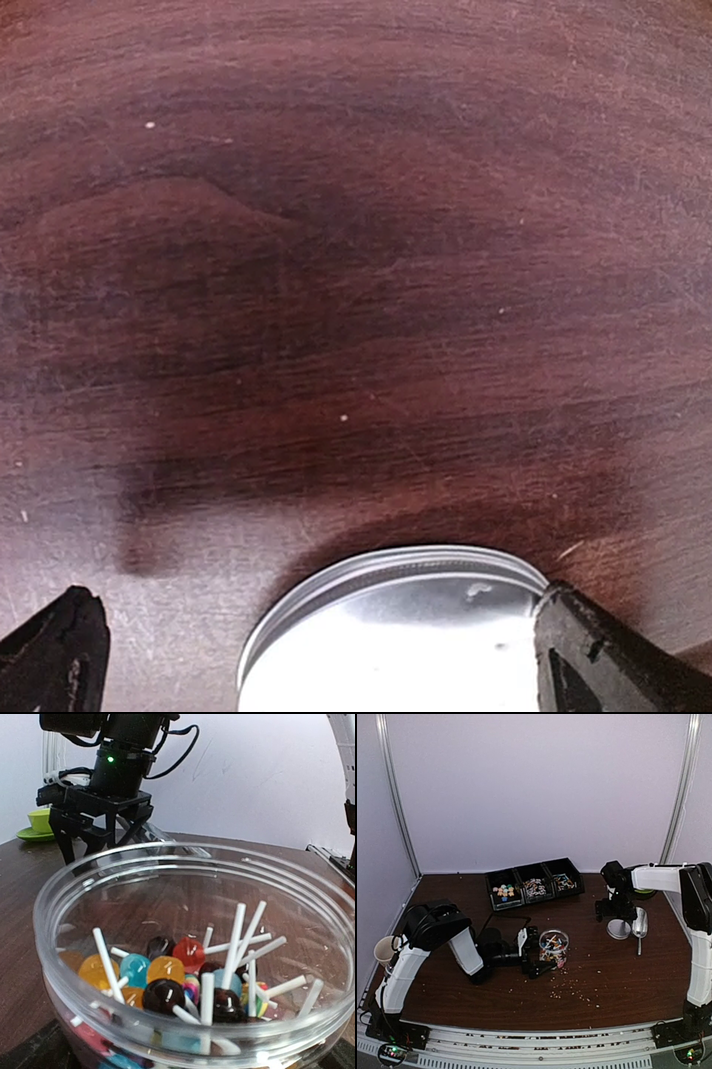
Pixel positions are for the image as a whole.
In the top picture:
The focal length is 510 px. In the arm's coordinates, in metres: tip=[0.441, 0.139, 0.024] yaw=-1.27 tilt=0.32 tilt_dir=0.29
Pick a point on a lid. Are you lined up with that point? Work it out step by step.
Lid: at (423, 624)
Spot straight below the gripper: (317, 621)
Offset right in the picture ≈ 0.022 m
Offset up in the picture ≈ -0.001 m
Picture right, in the arm's axes = (cos(yaw), sin(yaw)) = (cos(-1.27), sin(-1.27)) = (0.296, -0.955)
Picture up, in the arm's axes = (-sin(yaw), cos(yaw)) = (0.955, 0.296)
Move = offset right × picture right + offset up × picture up = 0.022 × (0.296, -0.955) + (-0.001) × (0.955, 0.296) = (0.006, -0.021) m
Goal = tip + move = (0.441, 0.139) + (0.006, -0.021) = (0.447, 0.118) m
Length of the move = √(0.006² + (-0.021)²) = 0.022 m
Lined up (within 0.02 m)? 0.022 ≥ 0.02, so no
